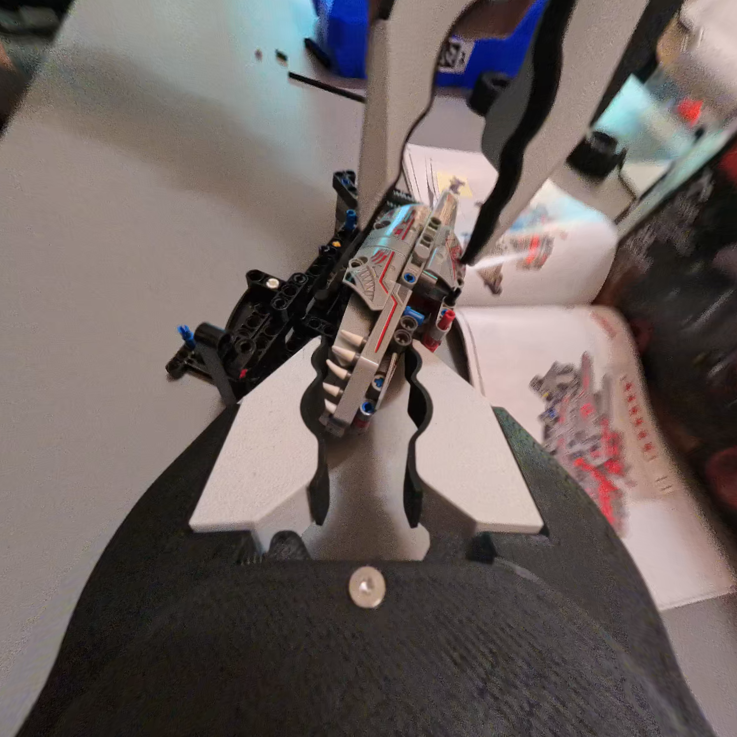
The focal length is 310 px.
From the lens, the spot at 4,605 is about 12 cm away.
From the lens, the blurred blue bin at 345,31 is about 32 cm away.
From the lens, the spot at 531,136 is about 12 cm away.
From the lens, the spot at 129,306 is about 19 cm away.
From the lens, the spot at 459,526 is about 6 cm away.
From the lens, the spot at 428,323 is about 15 cm away.
